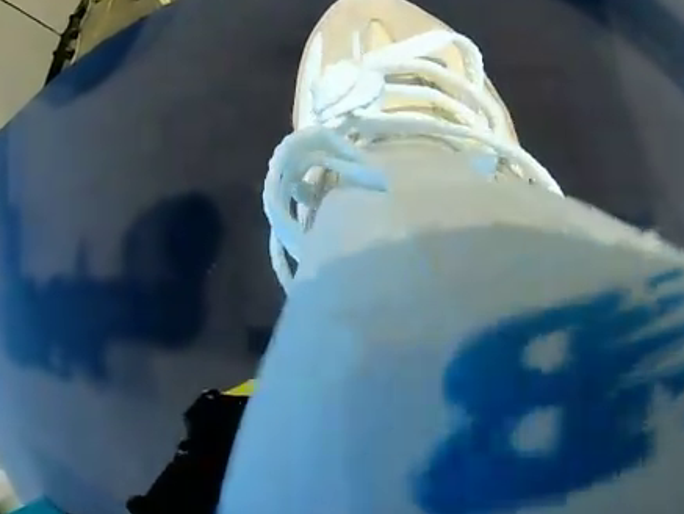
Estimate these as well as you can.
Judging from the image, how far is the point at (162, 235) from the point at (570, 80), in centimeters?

28.9 cm

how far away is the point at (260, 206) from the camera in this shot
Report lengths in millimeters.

187 mm

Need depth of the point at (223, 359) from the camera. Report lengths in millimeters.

192 mm

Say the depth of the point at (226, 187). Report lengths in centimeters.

19.2 cm

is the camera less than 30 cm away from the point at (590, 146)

yes

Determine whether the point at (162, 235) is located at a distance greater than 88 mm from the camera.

yes

